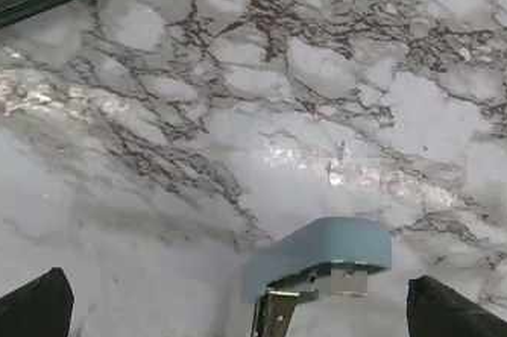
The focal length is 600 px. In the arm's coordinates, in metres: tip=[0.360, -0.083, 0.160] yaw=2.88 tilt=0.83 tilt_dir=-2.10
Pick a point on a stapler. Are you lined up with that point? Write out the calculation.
Stapler: pixel (330, 258)
Going straight down, the gripper lands at: (165, 229)
Error right in the picture ~ 0.038 m
Error up in the picture ~ 0.001 m
Picture right, in the arm's axes = (cos(yaw), sin(yaw)) = (cos(2.88), sin(2.88)) = (-0.966, 0.259)
Picture up, in the arm's axes = (-sin(yaw), cos(yaw)) = (-0.259, -0.966)
Move = error right * picture right + error up * picture up = 0.038 * (-0.966, 0.259) + 0.001 * (-0.259, -0.966) = (-0.037, 0.009) m
New position = tip + move = (0.360, -0.083) + (-0.037, 0.009) = (0.323, -0.074) m
Distance to move = sqrt((-0.037)**2 + 0.009**2) = 0.038 m
Lined up (within 0.02 m)? 0.038 >= 0.02, so no
